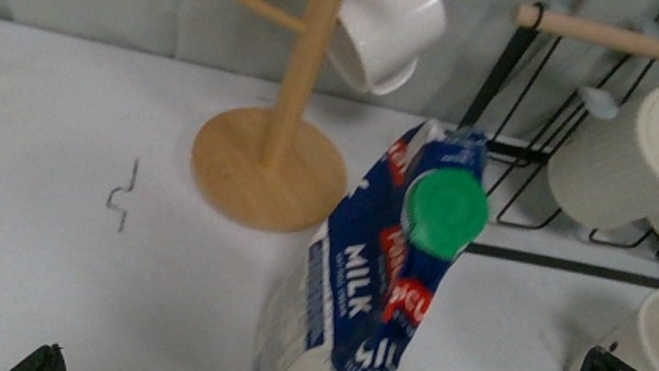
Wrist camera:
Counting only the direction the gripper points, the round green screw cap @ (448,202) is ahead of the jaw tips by 5 in.
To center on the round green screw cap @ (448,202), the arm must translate right.
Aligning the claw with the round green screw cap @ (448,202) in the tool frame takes 3 in right and 2 in down.
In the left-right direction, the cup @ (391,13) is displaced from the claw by 3 in right.
